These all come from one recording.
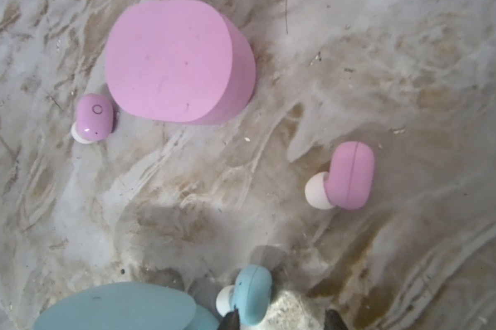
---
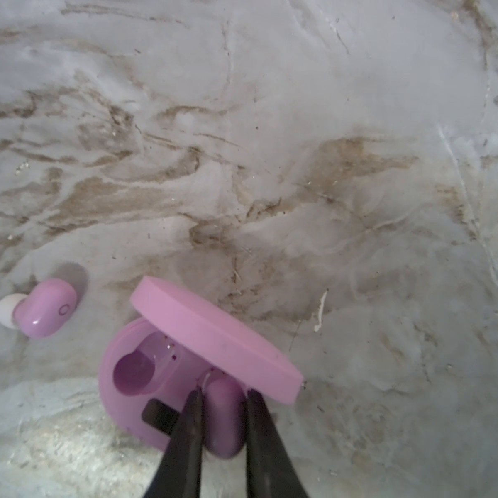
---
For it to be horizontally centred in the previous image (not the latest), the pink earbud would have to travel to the left.
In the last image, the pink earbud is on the left.
